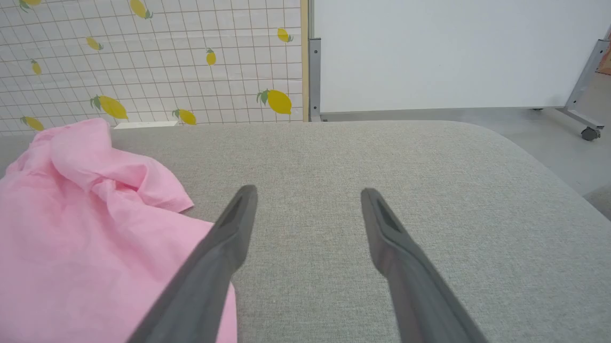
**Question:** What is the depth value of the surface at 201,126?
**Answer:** 41.7 cm

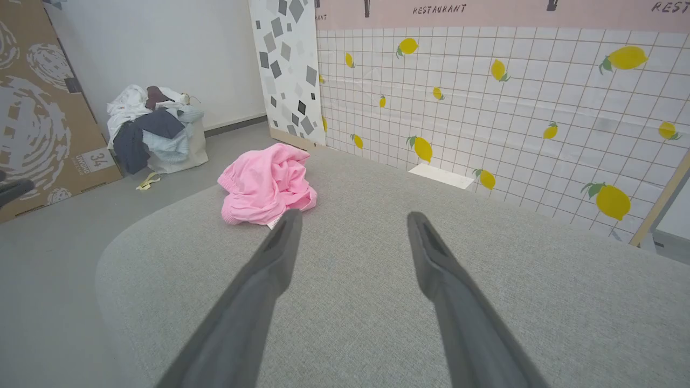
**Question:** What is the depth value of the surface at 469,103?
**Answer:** 86.0 cm

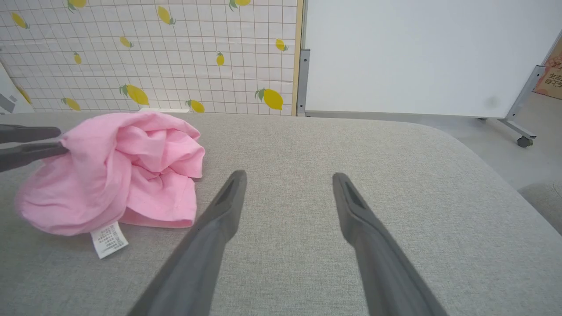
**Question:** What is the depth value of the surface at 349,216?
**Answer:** 8.2 cm

